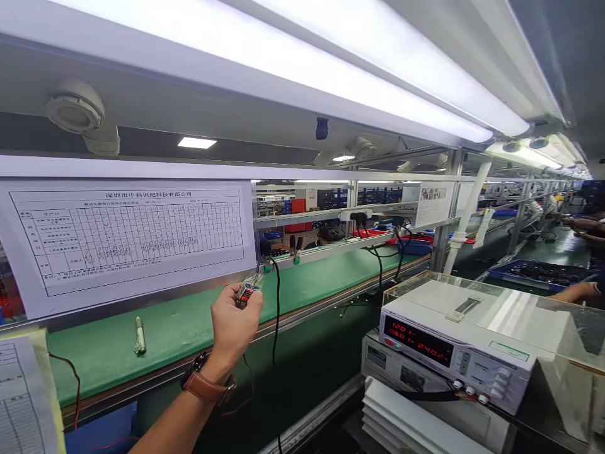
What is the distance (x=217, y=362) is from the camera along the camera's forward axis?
0.23 meters

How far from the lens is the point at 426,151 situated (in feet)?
3.61

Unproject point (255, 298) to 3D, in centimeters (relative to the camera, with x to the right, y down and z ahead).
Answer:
(-7.1, 14.6, 29.2)

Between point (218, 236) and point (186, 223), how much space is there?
0.186 ft

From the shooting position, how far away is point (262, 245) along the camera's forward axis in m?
0.35

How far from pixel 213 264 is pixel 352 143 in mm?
855

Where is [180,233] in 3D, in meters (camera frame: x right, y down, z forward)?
(-0.176, 0.013, 0.254)

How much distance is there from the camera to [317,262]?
0.97m

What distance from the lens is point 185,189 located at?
0.25m

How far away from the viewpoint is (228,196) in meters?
0.29

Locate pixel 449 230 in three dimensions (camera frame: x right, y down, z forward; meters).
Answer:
(0.680, 0.025, 1.153)

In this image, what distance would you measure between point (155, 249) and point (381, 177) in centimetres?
88.7

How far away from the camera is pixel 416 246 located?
3.454ft

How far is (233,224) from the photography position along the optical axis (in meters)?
0.31

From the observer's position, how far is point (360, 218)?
84.3 cm
